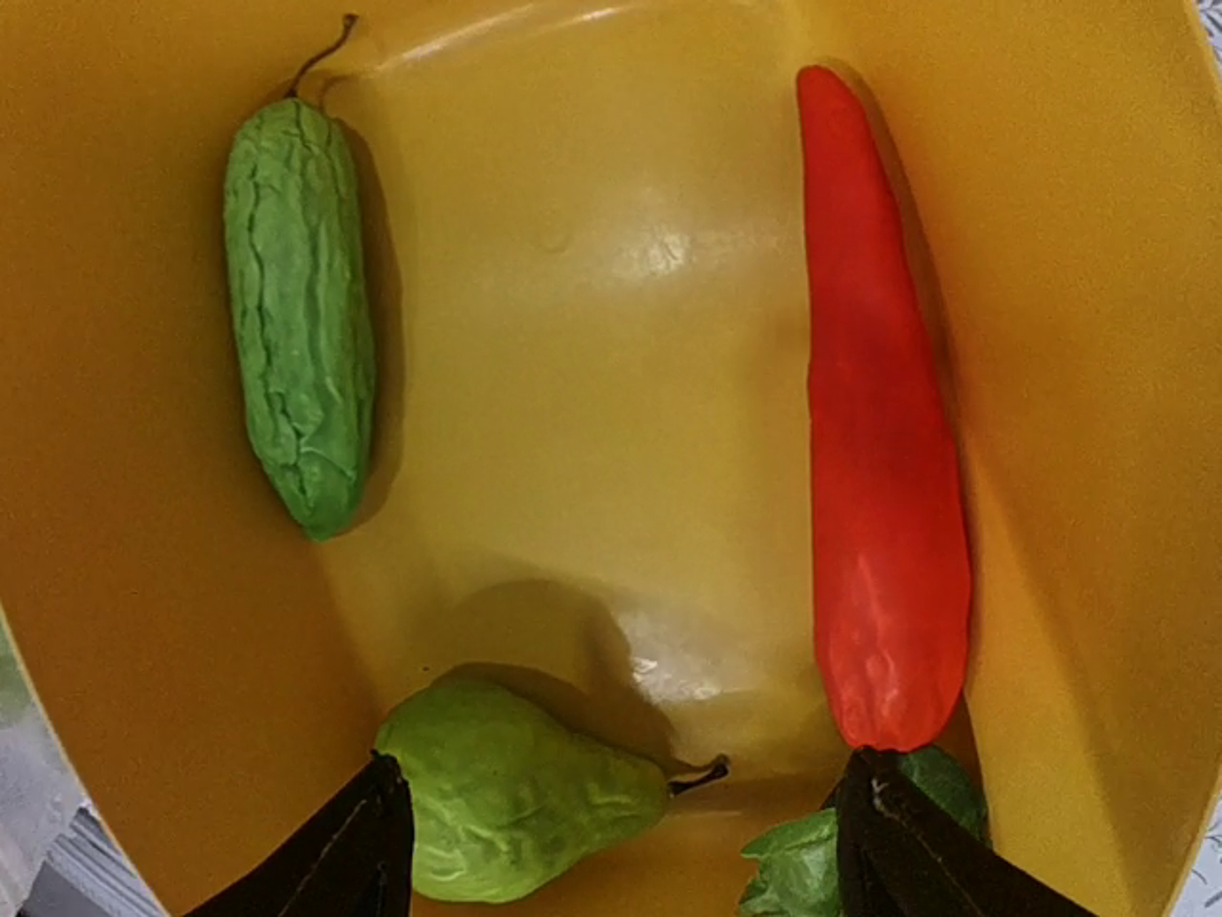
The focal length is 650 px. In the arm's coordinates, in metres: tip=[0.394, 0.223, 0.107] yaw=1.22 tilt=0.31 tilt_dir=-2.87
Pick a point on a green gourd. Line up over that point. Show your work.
Green gourd: at (300, 314)
Going straight down, the gripper lands at: (680, 577)
Error right in the picture ≈ -0.089 m
Error up in the picture ≈ 0.077 m
Picture right, in the arm's axes = (cos(yaw), sin(yaw)) = (cos(1.22), sin(1.22)) = (0.344, 0.939)
Picture up, in the arm's axes = (-sin(yaw), cos(yaw)) = (-0.939, 0.344)
Move = error right × picture right + error up × picture up = -0.089 × (0.344, 0.939) + 0.077 × (-0.939, 0.344) = (-0.103, -0.057) m
New position = tip + move = (0.394, 0.223) + (-0.103, -0.057) = (0.291, 0.166) m
Distance to move = √((-0.103)² + (-0.057)²) = 0.118 m
Lined up before the move (within 0.02 m)? 0.118 ≥ 0.02, so no
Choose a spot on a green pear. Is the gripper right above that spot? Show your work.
Green pear: at (516, 793)
Going straight down, the gripper lands at: (680, 577)
Error right in the picture ≈ -0.036 m
Error up in the picture ≈ -0.045 m
Picture right, in the arm's axes = (cos(yaw), sin(yaw)) = (cos(1.22), sin(1.22)) = (0.344, 0.939)
Picture up, in the arm's axes = (-sin(yaw), cos(yaw)) = (-0.939, 0.344)
Move = error right × picture right + error up × picture up = -0.036 × (0.344, 0.939) + (-0.045) × (-0.939, 0.344) = (0.030, -0.049) m
New position = tip + move = (0.394, 0.223) + (0.030, -0.049) = (0.424, 0.174) m
Distance to move = √(0.030² + (-0.049)²) = 0.057 m
Lined up (within 0.02 m)? 0.057 ≥ 0.02, so no
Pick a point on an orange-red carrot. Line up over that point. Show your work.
Orange-red carrot: at (879, 497)
Going straight down, the gripper lands at: (680, 577)
Error right in the picture ≈ 0.049 m
Error up in the picture ≈ 0.033 m
Picture right, in the arm's axes = (cos(yaw), sin(yaw)) = (cos(1.22), sin(1.22)) = (0.344, 0.939)
Picture up, in the arm's axes = (-sin(yaw), cos(yaw)) = (-0.939, 0.344)
Move = error right × picture right + error up × picture up = 0.049 × (0.344, 0.939) + 0.033 × (-0.939, 0.344) = (-0.014, 0.057) m
New position = tip + move = (0.394, 0.223) + (-0.014, 0.057) = (0.380, 0.280) m
Distance to move = √((-0.014)² + 0.057²) = 0.059 m
Lined up before the move (within 0.02 m)? 0.059 ≥ 0.02, so no
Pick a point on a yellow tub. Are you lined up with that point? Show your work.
Yellow tub: at (573, 285)
Going straight down, the gripper lands at: (680, 577)
Error right in the picture ≈ -0.028 m
Error up in the picture ≈ 0.081 m
Picture right, in the arm's axes = (cos(yaw), sin(yaw)) = (cos(1.22), sin(1.22)) = (0.344, 0.939)
Picture up, in the arm's axes = (-sin(yaw), cos(yaw)) = (-0.939, 0.344)
Move = error right × picture right + error up × picture up = -0.028 × (0.344, 0.939) + 0.081 × (-0.939, 0.344) = (-0.086, 0.002) m
New position = tip + move = (0.394, 0.223) + (-0.086, 0.002) = (0.308, 0.225) m
Distance to move = √((-0.086)² + 0.002²) = 0.086 m
Lined up (within 0.02 m)? 0.086 ≥ 0.02, so no
